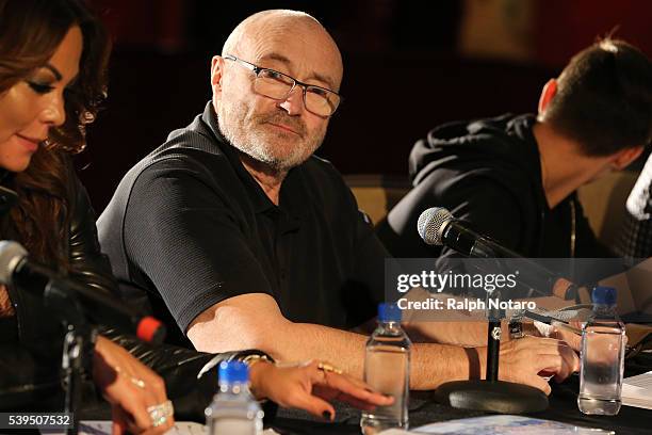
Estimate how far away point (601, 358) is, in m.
4.873
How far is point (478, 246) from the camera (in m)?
4.885
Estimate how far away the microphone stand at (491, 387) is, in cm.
481.1
